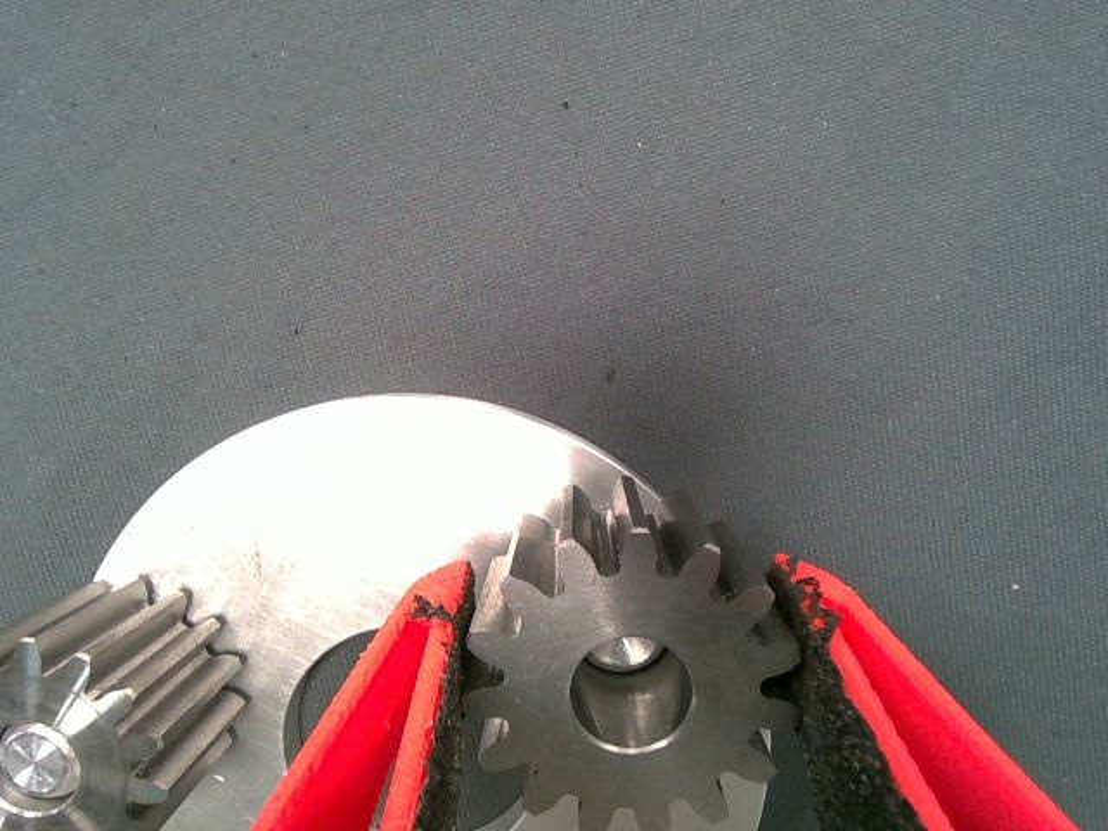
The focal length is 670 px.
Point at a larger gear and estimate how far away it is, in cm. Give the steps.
Location: (632, 657)
Endpoints: (469, 647), (796, 664)
Span in pixels = sqrt((796 - 469)**2 + (664 - 647)**2) = 327 px
Physical span ~ 3.9 cm
Depth = focal length * physical span / span in pixels = 670 * 3.9 / 327 = 8.0 cm
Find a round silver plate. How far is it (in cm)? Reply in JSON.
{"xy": [298, 528], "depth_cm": 12.3}
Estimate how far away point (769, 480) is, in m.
0.128
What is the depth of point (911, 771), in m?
0.062
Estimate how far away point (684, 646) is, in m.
0.079
